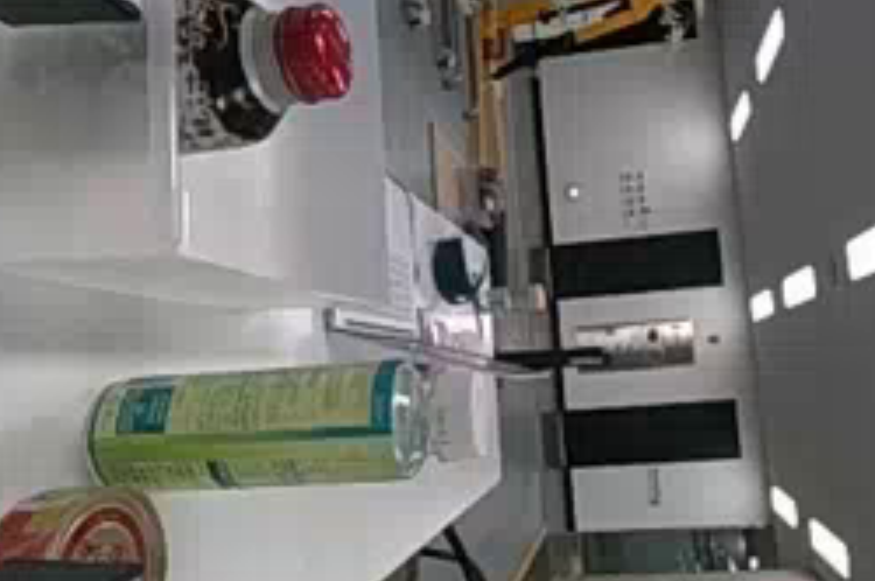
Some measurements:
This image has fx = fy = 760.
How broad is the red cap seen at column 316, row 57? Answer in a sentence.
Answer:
The real-world width of the red cap seen at column 316, row 57 is close to 2.7 cm.
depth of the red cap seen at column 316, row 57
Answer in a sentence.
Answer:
The distance between the lens and the red cap seen at column 316, row 57 is 30.3 cm.
